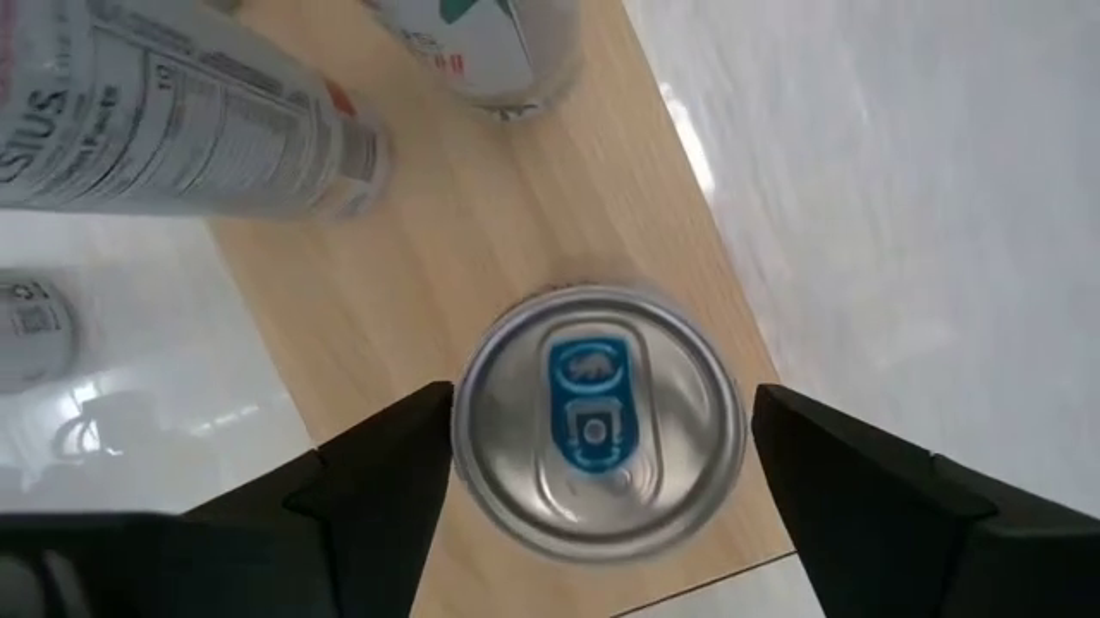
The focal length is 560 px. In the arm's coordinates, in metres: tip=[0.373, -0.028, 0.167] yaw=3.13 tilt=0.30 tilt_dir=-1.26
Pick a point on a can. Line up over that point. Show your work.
Can: pixel (499, 45)
Where the gripper would land: (612, 326)
Offset right in the image ≈ -0.028 m
Offset up in the image ≈ 0.081 m
Image right, in the arm's axes = (cos(yaw), sin(yaw)) = (cos(3.13), sin(3.13)) = (-1.000, 0.012)
Image up, in the arm's axes = (-sin(yaw), cos(yaw)) = (-0.012, -1.000)
Move = offset right × image right + offset up × image up = -0.028 × (-1.000, 0.012) + 0.081 × (-0.012, -1.000) = (0.027, -0.081) m
New position = tip + move = (0.373, -0.028) + (0.027, -0.081) = (0.400, -0.109) m
Length of the move = √(0.027² + (-0.081)²) = 0.085 m
Lined up before the move (within 0.02 m)? 0.085 ≥ 0.02, so no
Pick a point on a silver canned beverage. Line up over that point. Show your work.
Silver canned beverage: pixel (36, 318)
Where the gripper would land: (612, 326)
Offset right in the image ≈ -0.285 m
Offset up in the image ≈ 0.003 m
Image right, in the arm's axes = (cos(yaw), sin(yaw)) = (cos(3.13), sin(3.13)) = (-1.000, 0.012)
Image up, in the arm's axes = (-sin(yaw), cos(yaw)) = (-0.012, -1.000)
Move = offset right × image right + offset up × image up = -0.285 × (-1.000, 0.012) + 0.003 × (-0.012, -1.000) = (0.285, -0.006) m
New position = tip + move = (0.373, -0.028) + (0.285, -0.006) = (0.658, -0.034) m
Length of the move = √(0.285² + (-0.006)²) = 0.285 m
Lined up before the move (within 0.02 m)? 0.285 ≥ 0.02, so no
